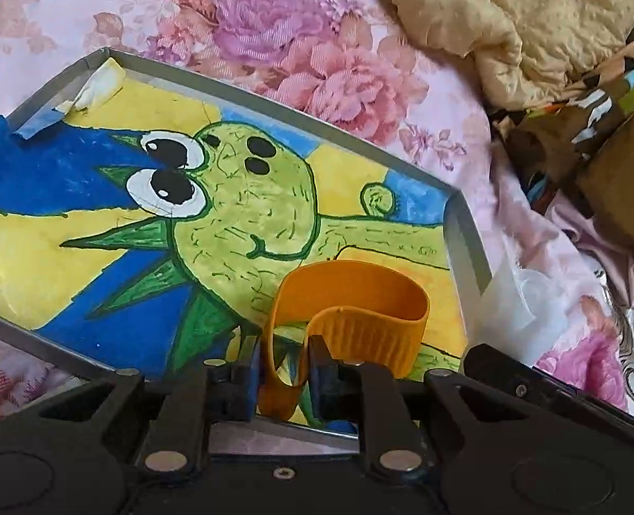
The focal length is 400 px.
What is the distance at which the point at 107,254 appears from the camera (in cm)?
19.9

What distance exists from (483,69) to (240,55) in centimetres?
30.4

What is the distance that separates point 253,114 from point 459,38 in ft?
0.876

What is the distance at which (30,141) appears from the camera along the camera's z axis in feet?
0.655

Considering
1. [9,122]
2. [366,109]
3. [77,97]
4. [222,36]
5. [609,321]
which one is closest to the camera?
[9,122]

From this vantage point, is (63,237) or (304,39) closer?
(63,237)

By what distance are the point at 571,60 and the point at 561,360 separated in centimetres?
40.4

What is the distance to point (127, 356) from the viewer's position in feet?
0.560

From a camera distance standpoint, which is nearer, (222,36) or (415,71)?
(222,36)

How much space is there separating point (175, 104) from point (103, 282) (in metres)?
0.175

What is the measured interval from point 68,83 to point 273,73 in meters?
0.194

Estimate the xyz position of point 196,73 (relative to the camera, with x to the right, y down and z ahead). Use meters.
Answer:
(-0.098, -0.153, 0.296)

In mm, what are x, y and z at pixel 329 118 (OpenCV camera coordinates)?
(13, -137, 380)

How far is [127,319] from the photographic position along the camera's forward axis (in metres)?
0.182

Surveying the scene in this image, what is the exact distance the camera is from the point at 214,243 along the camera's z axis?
0.238 meters

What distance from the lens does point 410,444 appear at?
6.6 centimetres

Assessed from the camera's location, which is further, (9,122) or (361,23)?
(361,23)

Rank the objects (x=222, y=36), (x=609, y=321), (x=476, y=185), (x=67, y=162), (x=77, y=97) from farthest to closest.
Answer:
(x=476, y=185), (x=222, y=36), (x=609, y=321), (x=77, y=97), (x=67, y=162)

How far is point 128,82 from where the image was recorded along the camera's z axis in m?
0.281

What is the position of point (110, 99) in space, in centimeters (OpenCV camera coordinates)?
(-16.2, -12.6, 26.9)

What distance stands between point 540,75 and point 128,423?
577 mm

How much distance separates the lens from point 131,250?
20.8cm

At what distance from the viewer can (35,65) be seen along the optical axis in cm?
23.0
